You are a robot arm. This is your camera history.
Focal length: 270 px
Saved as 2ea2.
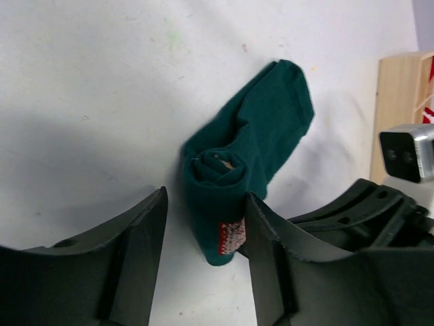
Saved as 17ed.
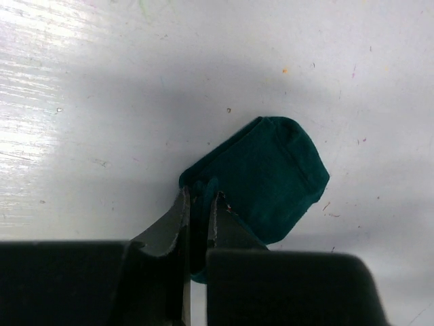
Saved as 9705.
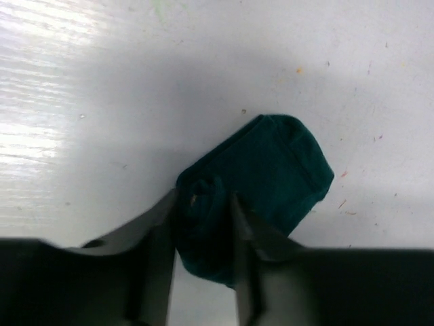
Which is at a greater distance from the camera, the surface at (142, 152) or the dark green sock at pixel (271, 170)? The dark green sock at pixel (271, 170)
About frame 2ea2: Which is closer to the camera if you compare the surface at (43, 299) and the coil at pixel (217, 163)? The surface at (43, 299)
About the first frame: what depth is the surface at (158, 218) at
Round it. 0.12 m
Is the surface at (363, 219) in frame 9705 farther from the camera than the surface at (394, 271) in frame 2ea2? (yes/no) Yes
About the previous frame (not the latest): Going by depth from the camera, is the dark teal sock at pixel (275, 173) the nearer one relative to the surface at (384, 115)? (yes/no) Yes
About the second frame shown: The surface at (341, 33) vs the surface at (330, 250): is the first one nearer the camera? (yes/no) Yes
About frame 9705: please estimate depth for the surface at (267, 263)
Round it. 0.05 m
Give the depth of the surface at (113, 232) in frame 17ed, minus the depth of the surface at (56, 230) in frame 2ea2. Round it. 0.03 m
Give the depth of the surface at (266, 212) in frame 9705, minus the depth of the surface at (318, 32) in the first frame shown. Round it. -0.08 m
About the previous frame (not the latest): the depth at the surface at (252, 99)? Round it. 0.16 m
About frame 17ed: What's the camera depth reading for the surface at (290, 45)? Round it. 0.16 m
